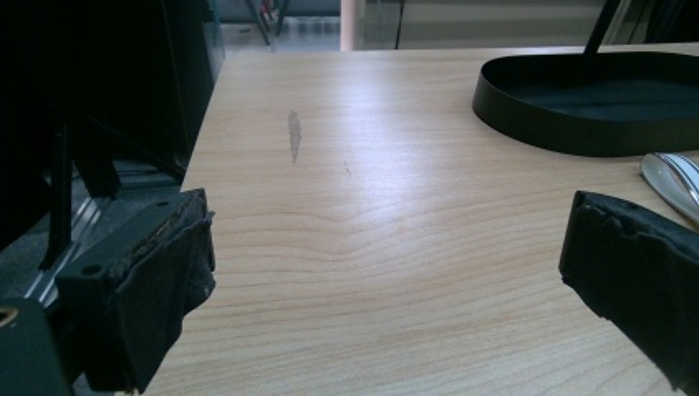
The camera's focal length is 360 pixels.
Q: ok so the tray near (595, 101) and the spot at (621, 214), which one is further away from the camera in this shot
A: tray near (595, 101)
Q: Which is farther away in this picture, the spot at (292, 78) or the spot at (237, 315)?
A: spot at (292, 78)
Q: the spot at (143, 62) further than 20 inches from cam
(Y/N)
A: Y
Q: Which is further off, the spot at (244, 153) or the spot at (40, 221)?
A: spot at (40, 221)
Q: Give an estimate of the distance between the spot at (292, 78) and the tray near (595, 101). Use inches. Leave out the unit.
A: 12.2
